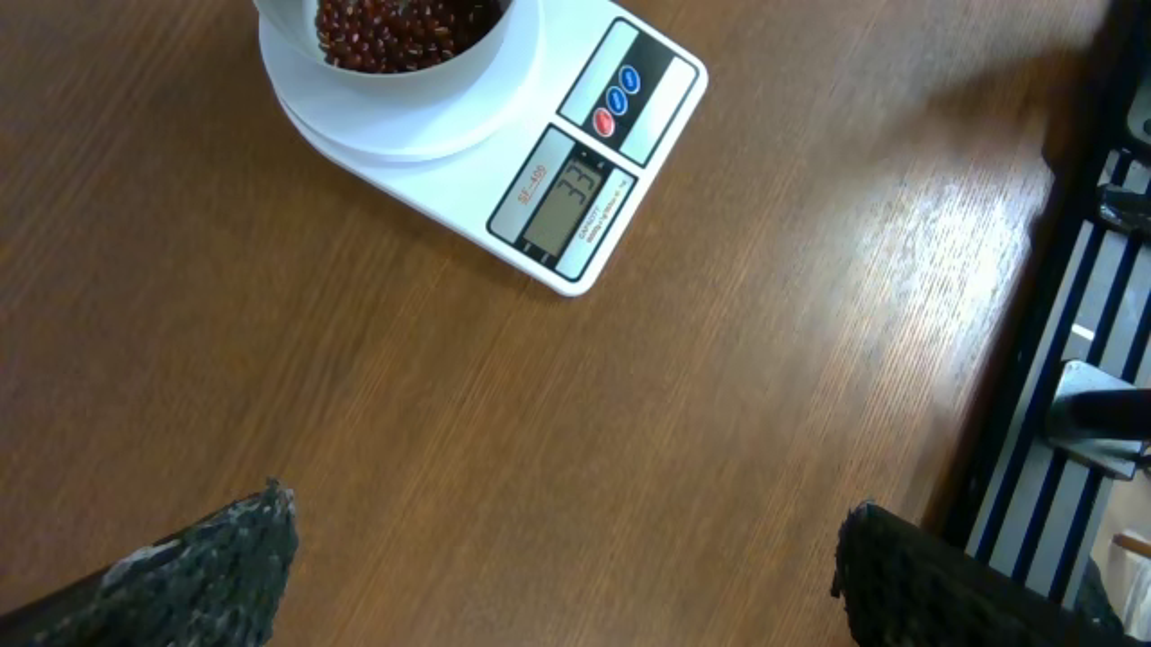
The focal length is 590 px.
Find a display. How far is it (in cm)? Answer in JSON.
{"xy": [572, 189], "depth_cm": 30.7}
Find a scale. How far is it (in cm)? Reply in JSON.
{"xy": [522, 150], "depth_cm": 30.4}
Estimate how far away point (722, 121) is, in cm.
33.7
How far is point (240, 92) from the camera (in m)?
0.325
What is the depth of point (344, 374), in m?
0.305
